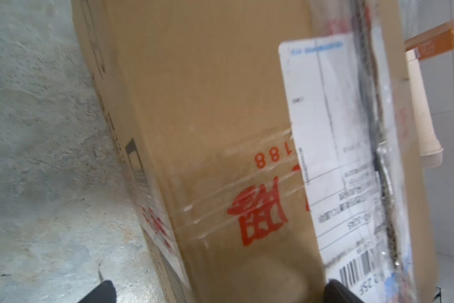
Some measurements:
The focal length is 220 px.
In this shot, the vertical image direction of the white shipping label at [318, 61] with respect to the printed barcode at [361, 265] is up.
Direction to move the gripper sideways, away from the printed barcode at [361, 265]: left.
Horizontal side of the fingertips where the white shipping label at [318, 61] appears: right
